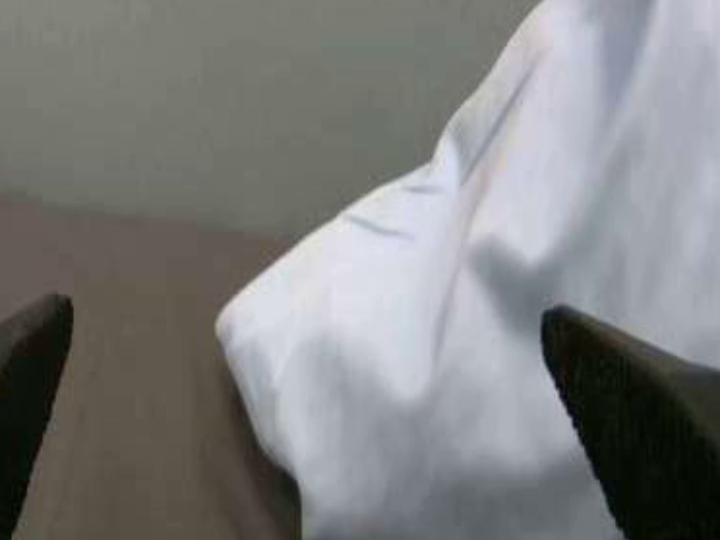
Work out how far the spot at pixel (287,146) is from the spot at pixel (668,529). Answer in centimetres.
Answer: 53.9 centimetres
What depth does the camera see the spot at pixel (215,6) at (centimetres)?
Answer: 55.7 centimetres
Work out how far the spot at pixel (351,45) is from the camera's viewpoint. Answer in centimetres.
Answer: 59.8 centimetres
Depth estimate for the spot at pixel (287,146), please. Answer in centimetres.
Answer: 61.3 centimetres
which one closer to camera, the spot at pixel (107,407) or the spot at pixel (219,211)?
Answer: the spot at pixel (107,407)
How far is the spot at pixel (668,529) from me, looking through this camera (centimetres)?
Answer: 10.0 centimetres
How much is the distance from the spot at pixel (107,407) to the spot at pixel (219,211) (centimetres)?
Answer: 27.9 centimetres
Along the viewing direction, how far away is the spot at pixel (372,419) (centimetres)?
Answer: 27.2 centimetres
